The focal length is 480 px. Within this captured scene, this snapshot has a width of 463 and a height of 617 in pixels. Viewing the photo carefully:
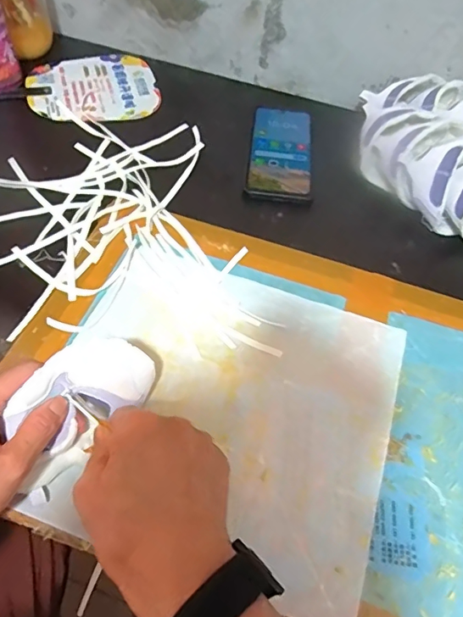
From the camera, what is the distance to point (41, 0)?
25.17 inches

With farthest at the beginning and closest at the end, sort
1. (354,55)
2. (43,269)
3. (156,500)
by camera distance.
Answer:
1. (354,55)
2. (43,269)
3. (156,500)

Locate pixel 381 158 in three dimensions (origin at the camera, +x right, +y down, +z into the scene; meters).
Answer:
(0.168, -0.168, 0.542)

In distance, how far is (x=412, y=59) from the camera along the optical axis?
0.591 metres

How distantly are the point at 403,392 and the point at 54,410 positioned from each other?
0.916 feet

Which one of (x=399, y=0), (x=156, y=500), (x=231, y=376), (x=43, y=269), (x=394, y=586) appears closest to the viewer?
(x=156, y=500)

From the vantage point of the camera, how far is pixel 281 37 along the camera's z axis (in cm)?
62.2

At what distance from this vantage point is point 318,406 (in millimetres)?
395

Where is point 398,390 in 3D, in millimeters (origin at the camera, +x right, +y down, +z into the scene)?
(142, 70, 410)

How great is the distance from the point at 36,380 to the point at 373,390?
10.43 inches

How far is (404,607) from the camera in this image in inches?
12.58

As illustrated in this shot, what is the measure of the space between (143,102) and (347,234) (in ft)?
1.078

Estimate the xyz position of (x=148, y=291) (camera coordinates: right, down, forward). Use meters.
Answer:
(-0.077, -0.015, 0.449)

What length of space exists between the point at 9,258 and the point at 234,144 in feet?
0.946

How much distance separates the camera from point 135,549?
237 mm

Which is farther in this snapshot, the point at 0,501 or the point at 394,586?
the point at 394,586

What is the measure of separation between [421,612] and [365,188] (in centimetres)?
42.1

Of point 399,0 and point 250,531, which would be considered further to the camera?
point 399,0

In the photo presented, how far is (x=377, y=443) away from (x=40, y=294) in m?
0.322

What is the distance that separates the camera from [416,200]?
1.695 ft

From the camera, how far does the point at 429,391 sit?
0.409 meters

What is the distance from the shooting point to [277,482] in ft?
1.177
